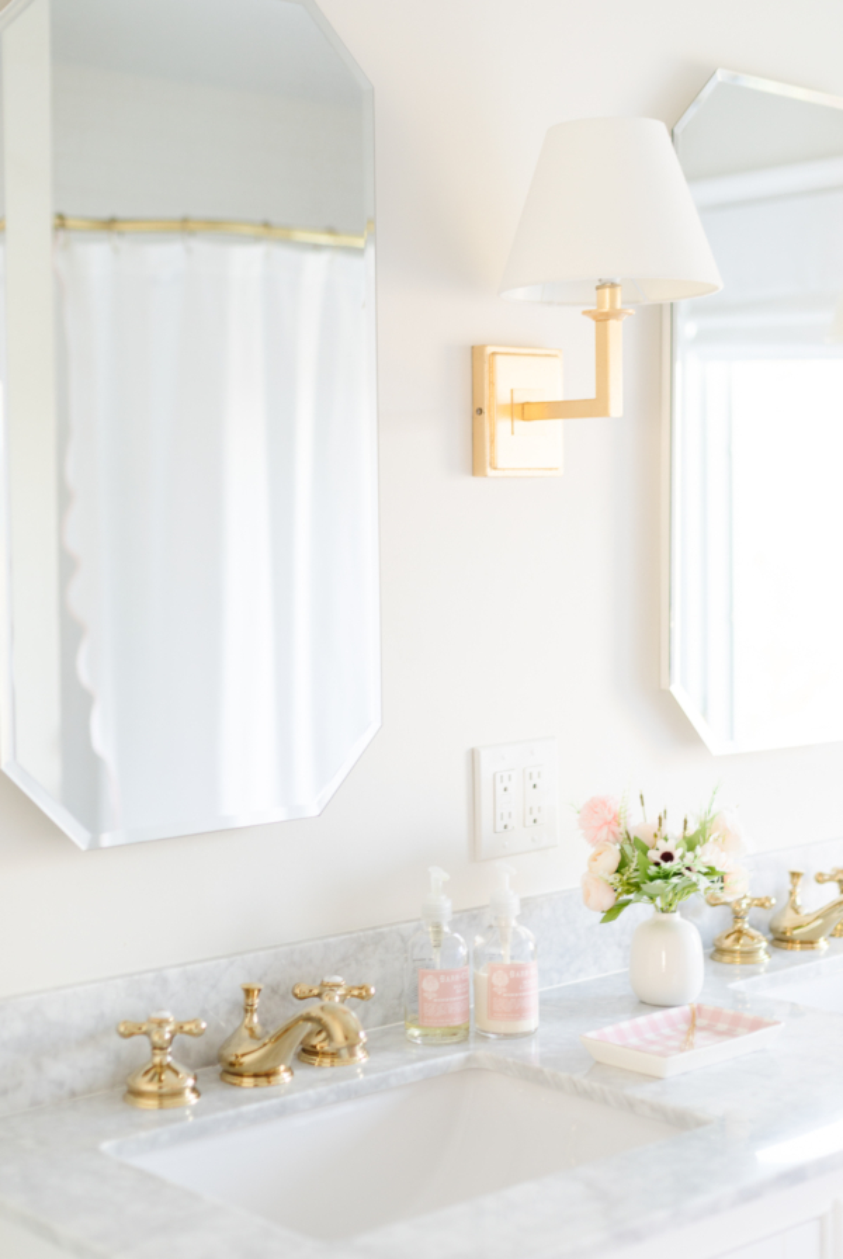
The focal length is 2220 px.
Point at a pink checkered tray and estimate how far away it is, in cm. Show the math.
Location: (677, 1041)
Endpoints: (587, 1048), (783, 1026)
Size in pixels = √((783 - 587)² + (1048 - 1026)²) = 197 px
Actual size ≈ 17.7 cm
Depth = focal length × actual size / size in pixels = 2220 × 17.7 / 197 = 199.5 cm
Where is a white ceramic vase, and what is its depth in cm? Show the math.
Location: (666, 960)
Endpoints: (665, 914), (666, 1005)
Size in pixels = √((666 - 665)² + (1005 - 914)²) = 91 px
Actual size ≈ 8.8 cm
Depth = focal length × actual size / size in pixels = 2220 × 8.8 / 91 = 214.7 cm
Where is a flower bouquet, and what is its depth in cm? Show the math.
Location: (661, 888)
Endpoints: (641, 798), (677, 1003)
Size in pixels = √((677 - 641)² + (1003 - 798)²) = 208 px
Actual size ≈ 20.0 cm
Depth = focal length × actual size / size in pixels = 2220 × 20.0 / 208 = 213.5 cm
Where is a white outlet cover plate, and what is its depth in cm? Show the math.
Location: (486, 798)
Endpoints: (506, 856), (526, 741)
Size in pixels = √((526 - 506)² + (856 - 741)²) = 117 px
Actual size ≈ 11.6 cm
Depth = focal length × actual size / size in pixels = 2220 × 11.6 / 117 = 220.1 cm
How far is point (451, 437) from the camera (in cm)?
216.1
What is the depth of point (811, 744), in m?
2.50
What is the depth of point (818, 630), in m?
2.50
